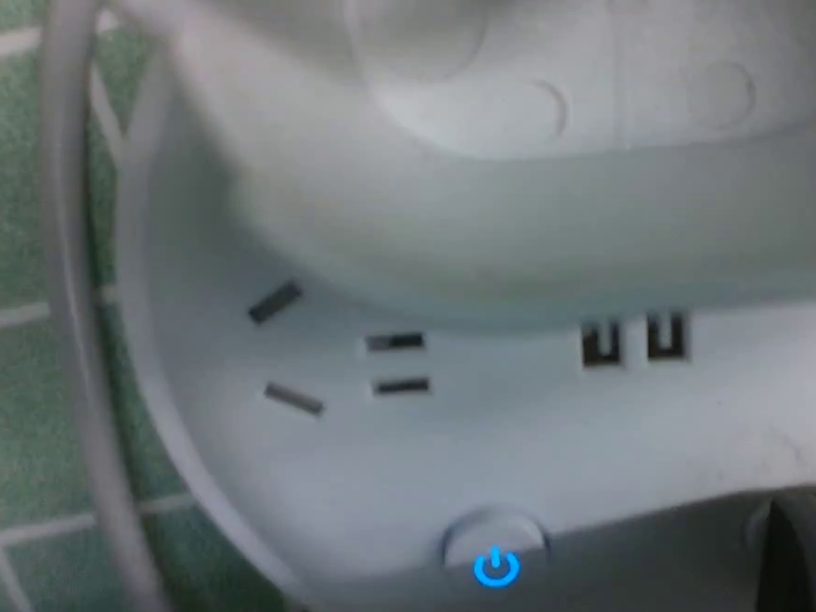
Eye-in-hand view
The blue-lit power button at (497, 546) has a width of 0.015 m.
The scene depth at the blue-lit power button at (497, 546) is 0.120 m.
